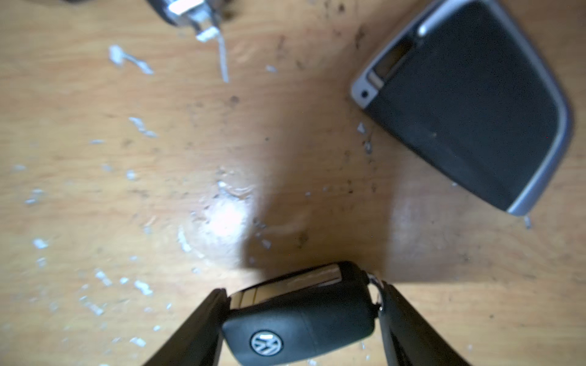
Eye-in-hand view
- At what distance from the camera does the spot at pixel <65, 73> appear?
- approx. 82 millimeters
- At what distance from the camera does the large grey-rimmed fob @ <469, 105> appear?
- approx. 61 millimeters
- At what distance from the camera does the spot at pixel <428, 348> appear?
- approx. 64 millimeters
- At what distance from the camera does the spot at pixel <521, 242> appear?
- approx. 88 millimeters
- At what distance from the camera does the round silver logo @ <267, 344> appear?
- approx. 81 millimeters
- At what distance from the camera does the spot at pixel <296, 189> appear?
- approx. 90 millimeters
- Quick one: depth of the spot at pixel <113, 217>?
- approx. 104 millimeters
